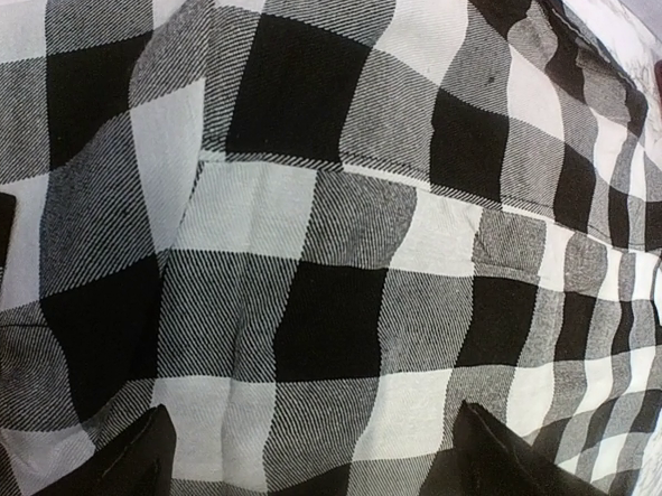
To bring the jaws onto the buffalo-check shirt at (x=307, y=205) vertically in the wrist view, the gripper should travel 0.046 m up.
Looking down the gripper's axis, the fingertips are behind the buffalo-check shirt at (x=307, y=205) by 0.048 m.
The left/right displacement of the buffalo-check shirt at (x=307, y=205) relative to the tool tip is 0.002 m left.
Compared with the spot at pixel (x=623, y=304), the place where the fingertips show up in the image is lower.
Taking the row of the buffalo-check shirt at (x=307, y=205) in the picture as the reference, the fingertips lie below it.
